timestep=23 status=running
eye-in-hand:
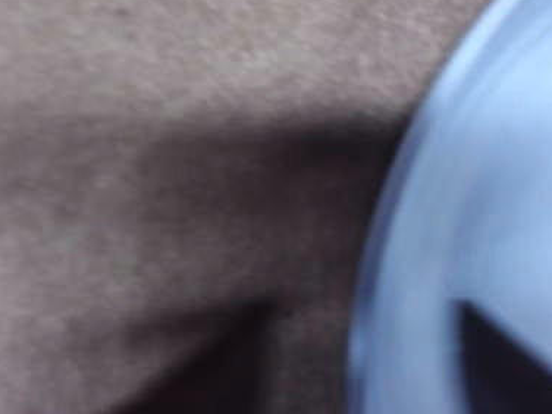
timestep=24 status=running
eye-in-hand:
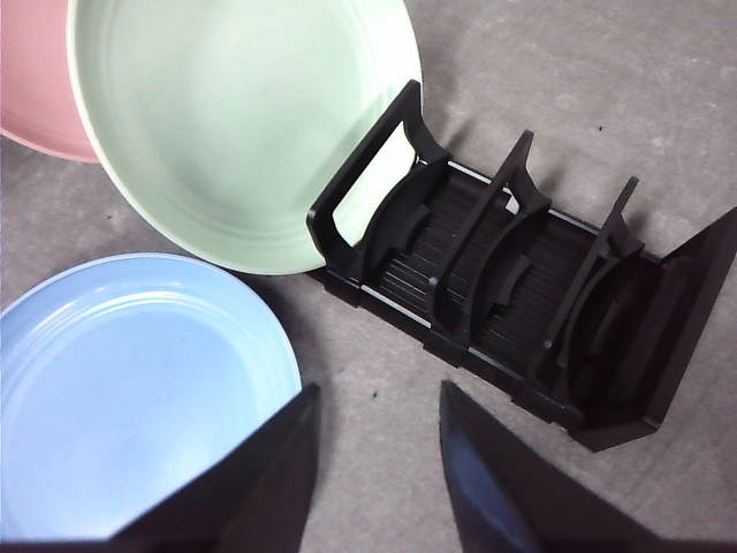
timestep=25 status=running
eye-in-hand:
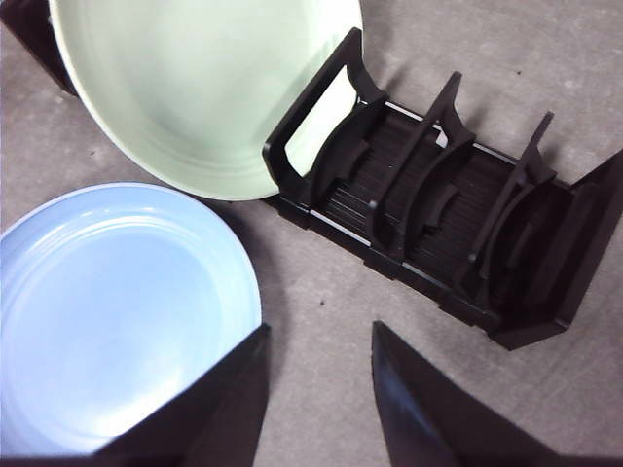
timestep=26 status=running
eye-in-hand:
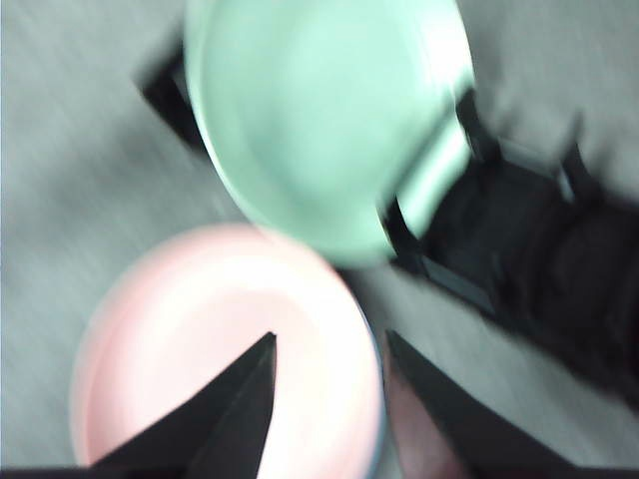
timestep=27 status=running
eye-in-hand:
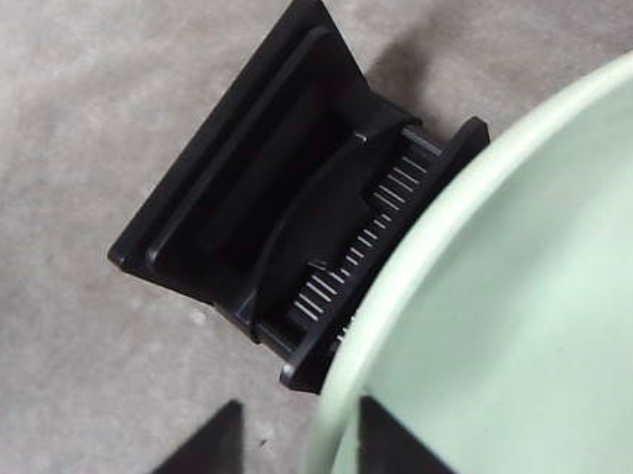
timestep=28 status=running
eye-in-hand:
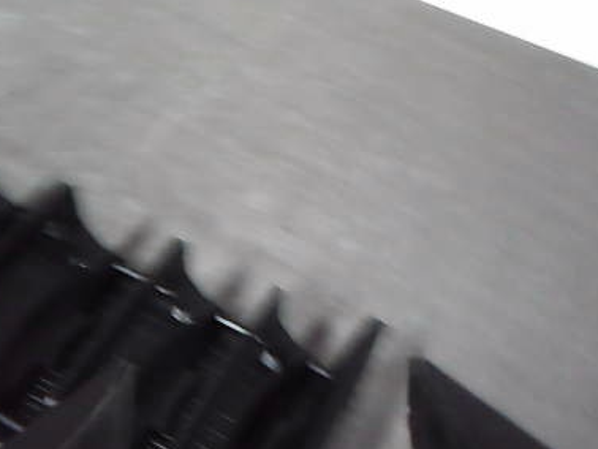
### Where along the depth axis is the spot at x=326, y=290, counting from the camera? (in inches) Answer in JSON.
{"result_in": 17.2}

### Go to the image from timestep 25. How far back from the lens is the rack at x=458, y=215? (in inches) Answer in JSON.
{"result_in": 12.0}

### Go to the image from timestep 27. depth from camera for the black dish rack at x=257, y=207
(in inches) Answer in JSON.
{"result_in": 9.9}

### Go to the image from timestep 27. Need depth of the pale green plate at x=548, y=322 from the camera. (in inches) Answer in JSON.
{"result_in": 6.3}

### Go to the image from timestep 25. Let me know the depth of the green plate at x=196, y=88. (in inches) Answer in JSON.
{"result_in": 10.7}

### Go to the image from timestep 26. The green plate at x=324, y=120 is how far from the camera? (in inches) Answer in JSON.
{"result_in": 11.6}

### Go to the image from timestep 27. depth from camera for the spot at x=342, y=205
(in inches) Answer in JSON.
{"result_in": 10.2}

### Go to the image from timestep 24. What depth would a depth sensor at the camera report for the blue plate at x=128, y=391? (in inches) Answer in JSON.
{"result_in": 11.8}

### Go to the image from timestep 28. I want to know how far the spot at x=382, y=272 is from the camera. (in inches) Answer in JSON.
{"result_in": 17.8}

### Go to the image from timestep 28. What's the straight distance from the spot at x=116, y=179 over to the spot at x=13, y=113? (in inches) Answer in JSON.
{"result_in": 3.7}

